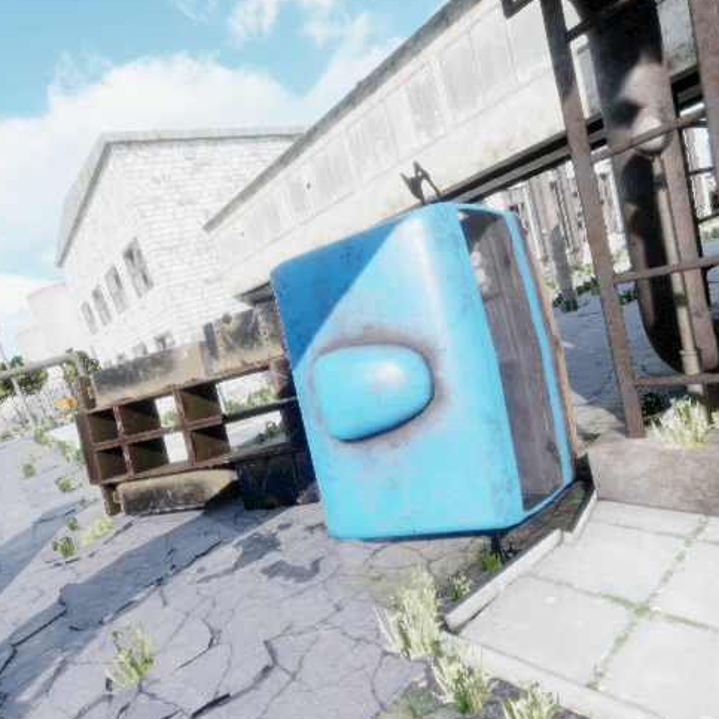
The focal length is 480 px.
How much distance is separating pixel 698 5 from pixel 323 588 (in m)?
5.72

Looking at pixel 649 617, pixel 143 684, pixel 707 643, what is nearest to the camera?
pixel 707 643

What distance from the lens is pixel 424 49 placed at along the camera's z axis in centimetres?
1053

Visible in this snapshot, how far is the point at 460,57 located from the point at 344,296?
456 inches

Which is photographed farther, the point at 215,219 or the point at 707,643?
the point at 215,219

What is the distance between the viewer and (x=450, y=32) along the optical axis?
10015mm

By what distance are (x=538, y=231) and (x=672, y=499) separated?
34.5 metres

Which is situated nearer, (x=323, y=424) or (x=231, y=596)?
(x=323, y=424)

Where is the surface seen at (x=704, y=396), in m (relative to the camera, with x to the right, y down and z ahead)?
(3.33, 0.38, 4.75)

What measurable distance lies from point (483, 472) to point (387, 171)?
9950 mm

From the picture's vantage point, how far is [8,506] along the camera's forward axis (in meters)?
13.4

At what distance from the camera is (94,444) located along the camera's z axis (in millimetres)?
8549

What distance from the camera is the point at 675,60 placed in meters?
7.57

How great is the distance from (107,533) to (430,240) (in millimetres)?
8007

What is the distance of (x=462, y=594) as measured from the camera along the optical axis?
400 cm

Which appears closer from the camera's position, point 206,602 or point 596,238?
point 596,238

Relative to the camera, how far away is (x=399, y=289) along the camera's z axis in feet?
13.5

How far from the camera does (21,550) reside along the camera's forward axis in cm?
894

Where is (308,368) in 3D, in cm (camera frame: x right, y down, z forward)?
(-49, 10, 448)

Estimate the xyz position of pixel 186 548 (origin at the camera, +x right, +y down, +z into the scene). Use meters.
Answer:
(-2.57, 2.82, 6.76)

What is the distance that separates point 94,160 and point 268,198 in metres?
7.08

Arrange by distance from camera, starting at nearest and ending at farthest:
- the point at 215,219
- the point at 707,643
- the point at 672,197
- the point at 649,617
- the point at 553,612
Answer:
the point at 707,643 < the point at 649,617 < the point at 553,612 < the point at 672,197 < the point at 215,219

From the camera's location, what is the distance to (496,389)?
4.11 metres
